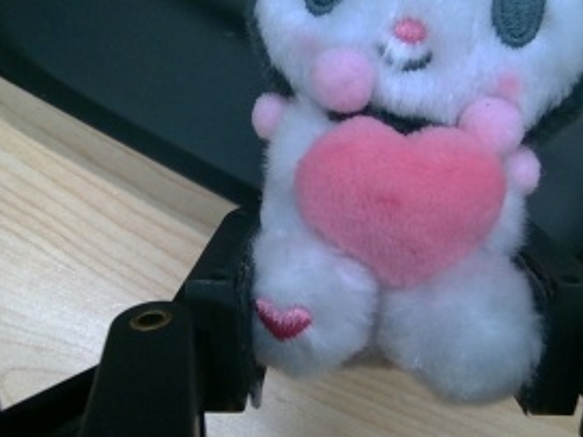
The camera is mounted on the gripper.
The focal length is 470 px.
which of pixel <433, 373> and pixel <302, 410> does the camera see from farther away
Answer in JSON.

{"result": "pixel <302, 410>"}

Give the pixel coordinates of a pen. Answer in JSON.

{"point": null}

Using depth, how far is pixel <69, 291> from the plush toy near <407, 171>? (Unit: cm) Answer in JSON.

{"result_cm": 15.4}

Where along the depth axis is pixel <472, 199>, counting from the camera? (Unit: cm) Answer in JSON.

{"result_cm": 6.2}

